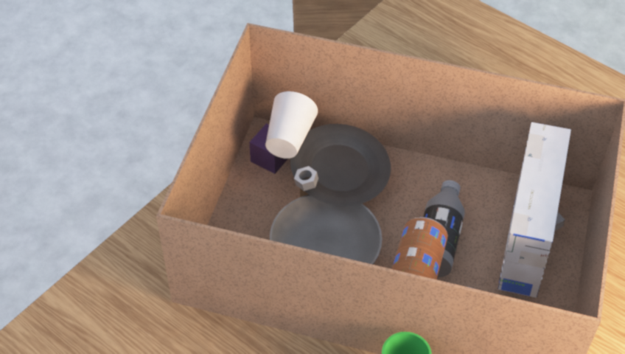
Estimate the distance from the camera to the box @ column 534, row 210. Answer in a sentence. -> I'd estimate 146 centimetres.
Estimate the distance from the camera to the nut @ column 304, row 174. Answer in a sentence. -> I'd estimate 162 centimetres.
Estimate the distance from the camera to the surface at column 12, row 200. Answer in a sentence. -> I'd estimate 287 centimetres.
Estimate the distance from the camera to the surface at column 215, row 155. Answer in a sentence. -> I'd estimate 161 centimetres.
Estimate the distance from the camera to the plate @ column 343, row 164. Answer in a sentence. -> I'd estimate 166 centimetres.
